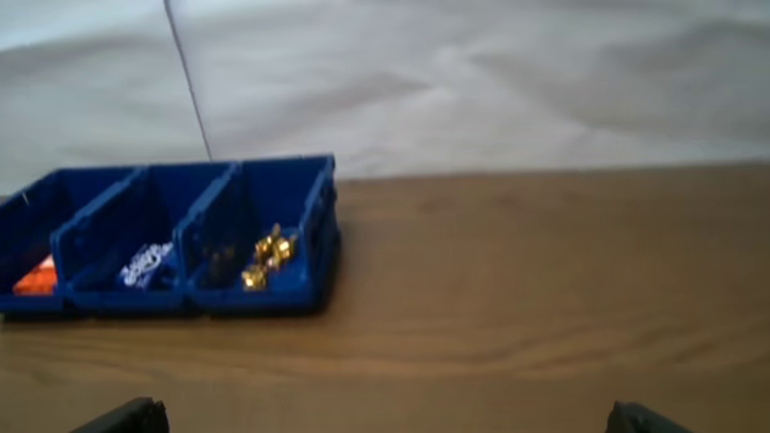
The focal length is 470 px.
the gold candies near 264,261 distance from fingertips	0.359 m.
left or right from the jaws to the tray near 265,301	Left.
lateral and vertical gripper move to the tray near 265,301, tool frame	Left: 0.101 m / down: 0.125 m.
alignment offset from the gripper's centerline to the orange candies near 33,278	Left: 0.314 m / down: 0.132 m.
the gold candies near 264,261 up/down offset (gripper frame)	Down: 0.135 m.
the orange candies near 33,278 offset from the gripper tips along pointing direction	0.268 m.
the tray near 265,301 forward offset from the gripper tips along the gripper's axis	0.227 m.
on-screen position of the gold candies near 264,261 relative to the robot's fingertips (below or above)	Above.
